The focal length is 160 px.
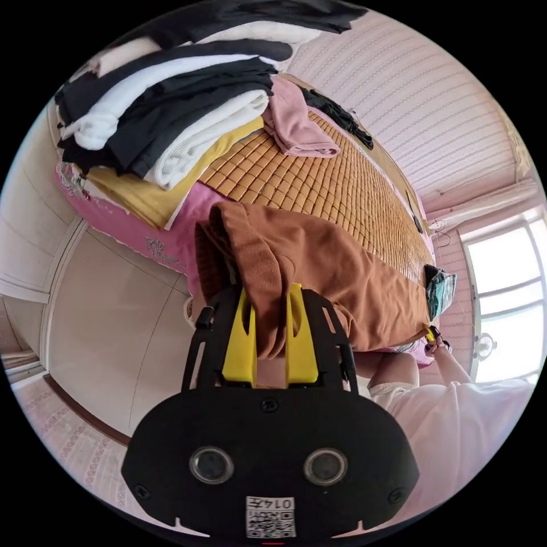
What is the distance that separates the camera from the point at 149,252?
1.218ft

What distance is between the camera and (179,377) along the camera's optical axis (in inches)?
22.89

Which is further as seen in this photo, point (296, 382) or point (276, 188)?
point (276, 188)

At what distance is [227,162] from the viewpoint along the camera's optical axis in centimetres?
28.2

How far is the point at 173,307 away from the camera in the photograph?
25.27 inches

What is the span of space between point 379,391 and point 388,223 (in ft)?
2.23

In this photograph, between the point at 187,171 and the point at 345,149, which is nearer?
the point at 187,171

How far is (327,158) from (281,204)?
361 mm

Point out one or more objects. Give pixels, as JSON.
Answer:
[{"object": "brown pants", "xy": [342, 273]}]

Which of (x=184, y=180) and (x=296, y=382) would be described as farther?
(x=184, y=180)

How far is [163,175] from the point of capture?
0.443 ft

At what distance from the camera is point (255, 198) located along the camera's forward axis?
0.960 ft

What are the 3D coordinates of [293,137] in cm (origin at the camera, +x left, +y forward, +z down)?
(-5.3, 34.6, -40.2)

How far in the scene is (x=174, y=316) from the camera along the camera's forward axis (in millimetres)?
636

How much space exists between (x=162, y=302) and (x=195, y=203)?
1.913ft

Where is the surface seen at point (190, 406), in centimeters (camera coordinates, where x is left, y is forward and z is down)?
(3.1, 4.2, 4.6)

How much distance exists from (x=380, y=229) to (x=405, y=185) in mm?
1364

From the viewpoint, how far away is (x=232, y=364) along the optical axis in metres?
0.06
